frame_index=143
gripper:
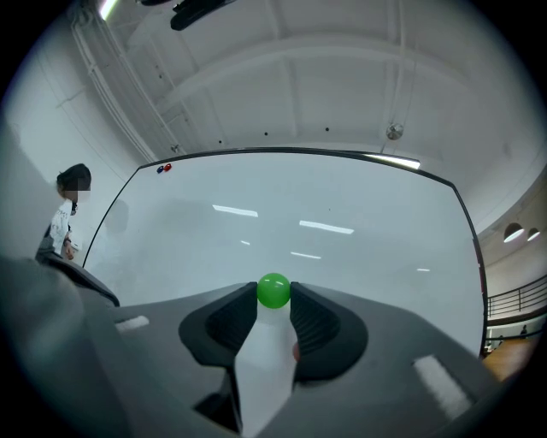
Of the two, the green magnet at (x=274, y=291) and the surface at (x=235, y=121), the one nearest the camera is the green magnet at (x=274, y=291).
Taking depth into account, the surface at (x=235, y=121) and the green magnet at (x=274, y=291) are 8 ft apart.
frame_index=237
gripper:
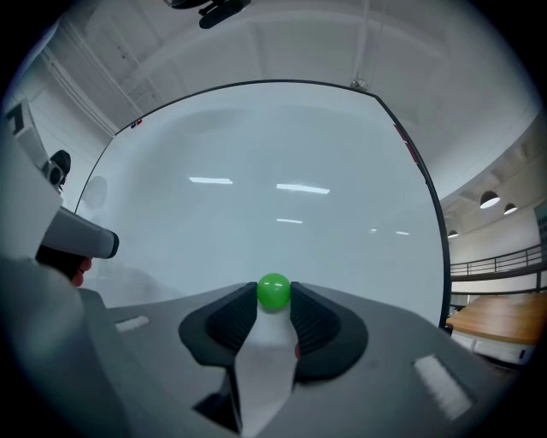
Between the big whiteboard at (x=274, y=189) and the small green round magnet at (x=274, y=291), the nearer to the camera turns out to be the small green round magnet.
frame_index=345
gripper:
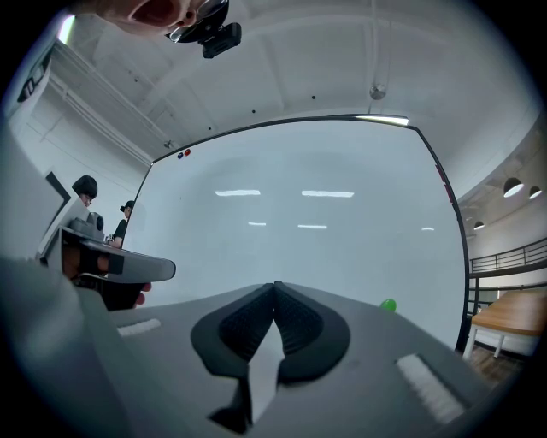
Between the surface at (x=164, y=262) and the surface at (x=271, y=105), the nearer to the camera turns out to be the surface at (x=164, y=262).
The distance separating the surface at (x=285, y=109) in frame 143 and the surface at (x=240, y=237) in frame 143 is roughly 7 ft.
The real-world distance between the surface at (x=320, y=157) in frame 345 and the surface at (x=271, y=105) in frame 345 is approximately 7 ft.
